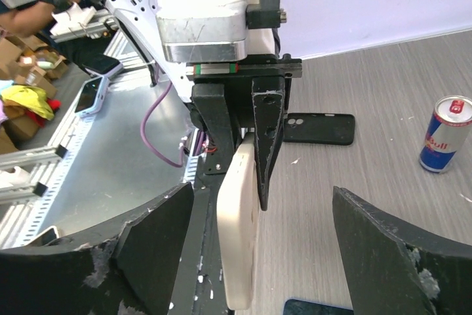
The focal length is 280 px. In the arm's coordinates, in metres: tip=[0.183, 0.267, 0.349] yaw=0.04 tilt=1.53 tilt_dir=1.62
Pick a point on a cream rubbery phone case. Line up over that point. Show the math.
Cream rubbery phone case: pixel (237, 197)
Where the gripper would land: (313, 304)
Offset right in the picture ≈ -0.011 m
Offset up in the picture ≈ -0.006 m (as if seen from straight overhead; perspective puts the point's pixel above the landing spot)
Picture right, in the arm's axes = (cos(yaw), sin(yaw)) = (cos(0.04), sin(0.04)) = (0.999, 0.040)
Picture up, in the arm's axes = (-sin(yaw), cos(yaw)) = (-0.040, 0.999)
Move = offset right × picture right + offset up × picture up = -0.011 × (0.999, 0.040) + (-0.006) × (-0.040, 0.999) = (-0.011, -0.006) m
Goal = tip + move = (0.183, 0.267) + (-0.011, -0.006) = (0.172, 0.261) m
Distance to move = √((-0.011)² + (-0.006)²) = 0.013 m
Already lined up (within 0.02 m)? 0.013 < 0.02, so yes
